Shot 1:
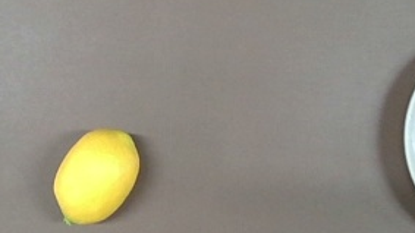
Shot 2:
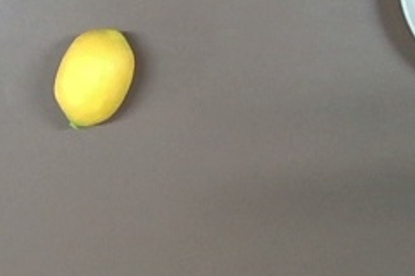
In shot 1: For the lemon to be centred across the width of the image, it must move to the right.
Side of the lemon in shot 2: left.
